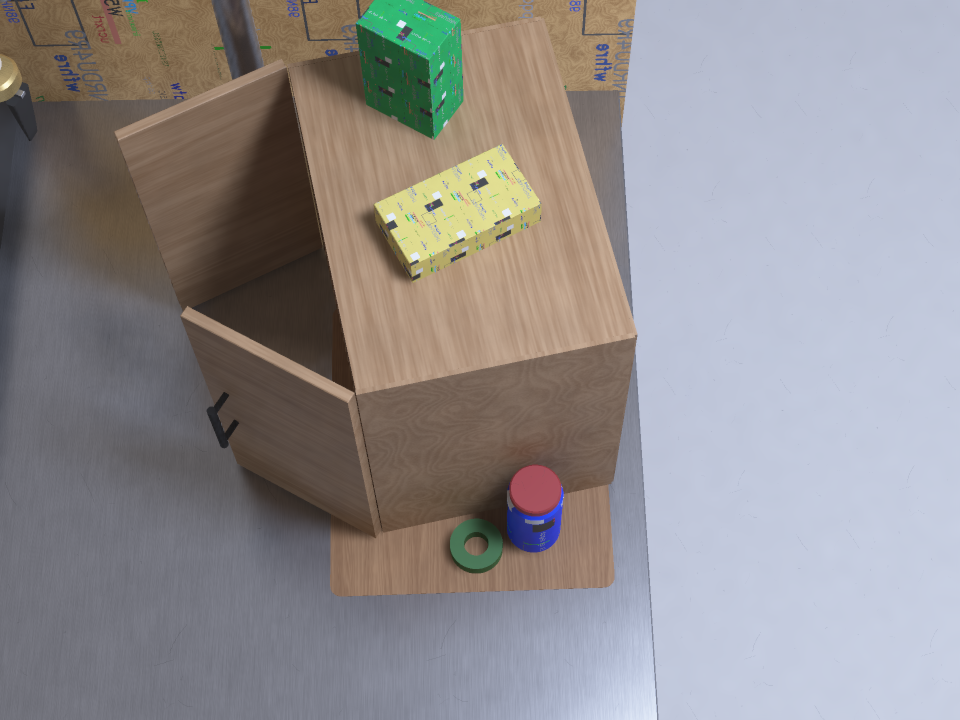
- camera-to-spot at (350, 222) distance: 6.0 feet.
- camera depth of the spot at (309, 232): 7.5 feet.
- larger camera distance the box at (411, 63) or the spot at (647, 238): The spot at (647, 238).
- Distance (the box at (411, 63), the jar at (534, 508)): 1.9 feet.
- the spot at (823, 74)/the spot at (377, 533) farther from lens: The spot at (823, 74).
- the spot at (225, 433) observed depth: 6.6 feet.
